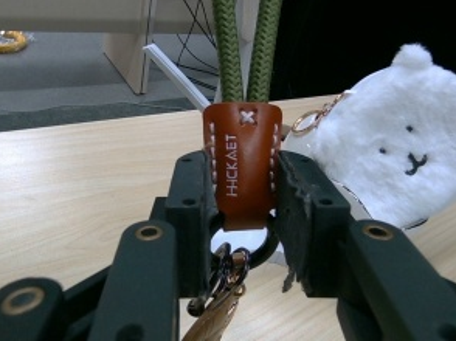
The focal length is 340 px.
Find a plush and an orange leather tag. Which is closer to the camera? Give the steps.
Plush: at (397, 143), depth ≈ 26.2 cm
Orange leather tag: at (241, 123), depth ≈ 8.7 cm
Depths: 8.7 < 26.2
Closer: orange leather tag
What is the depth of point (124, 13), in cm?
146.8
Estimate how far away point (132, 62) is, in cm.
173.3
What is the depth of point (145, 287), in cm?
5.4
